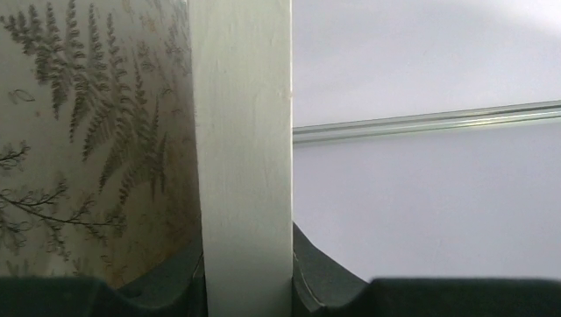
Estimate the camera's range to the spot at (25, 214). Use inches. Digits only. 4.9
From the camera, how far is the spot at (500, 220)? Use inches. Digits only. 27.3
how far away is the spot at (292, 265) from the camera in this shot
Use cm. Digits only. 8.7
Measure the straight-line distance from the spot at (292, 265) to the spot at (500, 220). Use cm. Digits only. 72.8
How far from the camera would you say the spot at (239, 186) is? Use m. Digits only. 0.081
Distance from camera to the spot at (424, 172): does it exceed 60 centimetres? Yes
